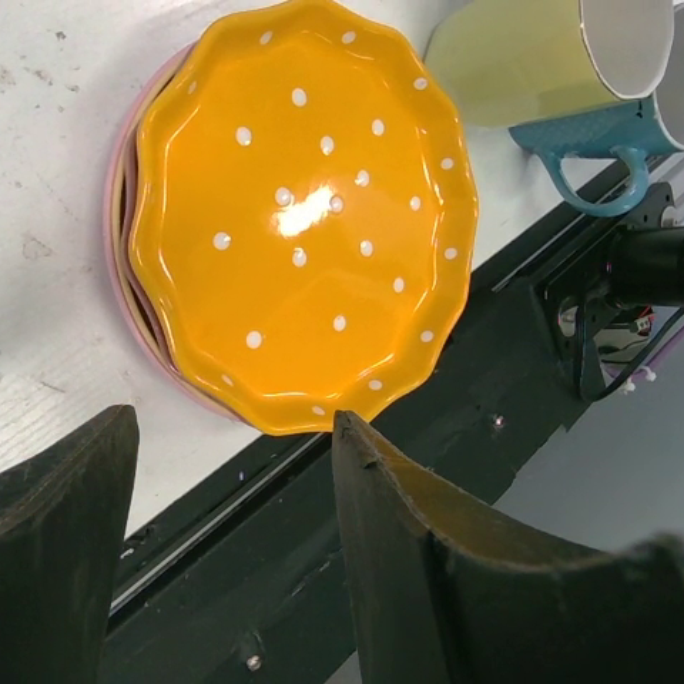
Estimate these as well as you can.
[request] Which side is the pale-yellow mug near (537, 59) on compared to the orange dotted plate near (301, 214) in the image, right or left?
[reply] Right
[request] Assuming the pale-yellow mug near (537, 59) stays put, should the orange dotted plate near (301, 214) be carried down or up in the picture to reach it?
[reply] Up
